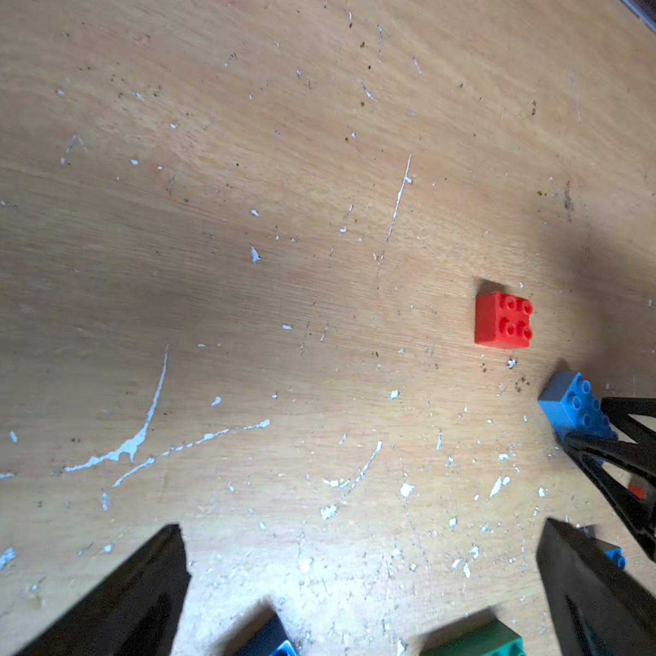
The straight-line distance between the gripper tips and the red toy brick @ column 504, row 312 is 19 cm.
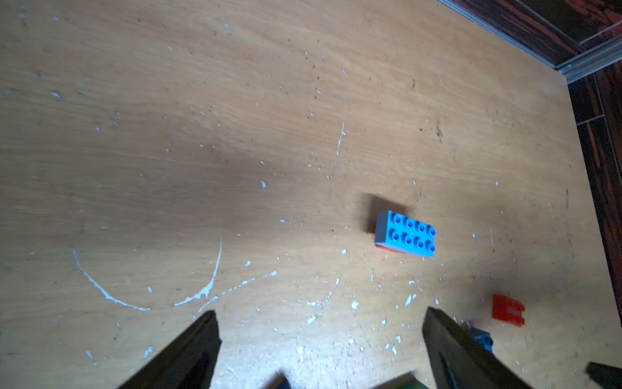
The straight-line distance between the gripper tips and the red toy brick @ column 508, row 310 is 34 cm.
